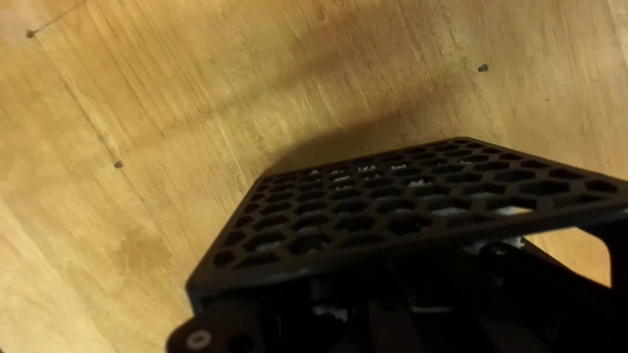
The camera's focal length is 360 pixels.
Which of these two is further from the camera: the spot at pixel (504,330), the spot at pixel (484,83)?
spot at pixel (484,83)

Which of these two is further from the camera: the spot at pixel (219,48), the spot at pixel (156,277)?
spot at pixel (156,277)

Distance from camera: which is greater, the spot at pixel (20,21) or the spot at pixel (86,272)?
spot at pixel (86,272)

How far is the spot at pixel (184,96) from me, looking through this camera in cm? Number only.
21.8

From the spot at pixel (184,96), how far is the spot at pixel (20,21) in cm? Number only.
9.9

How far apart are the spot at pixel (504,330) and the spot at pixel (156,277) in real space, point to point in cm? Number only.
22.9

